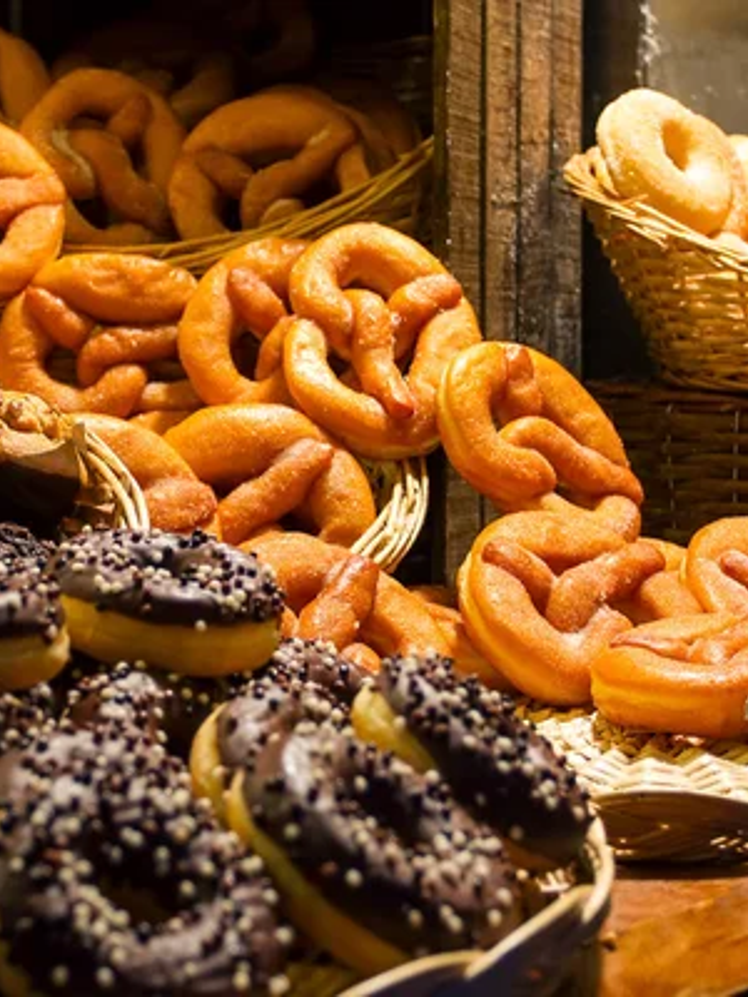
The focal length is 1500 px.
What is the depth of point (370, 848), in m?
1.15
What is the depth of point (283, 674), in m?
1.27
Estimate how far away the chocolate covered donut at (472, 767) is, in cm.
127.9
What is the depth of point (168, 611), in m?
1.42
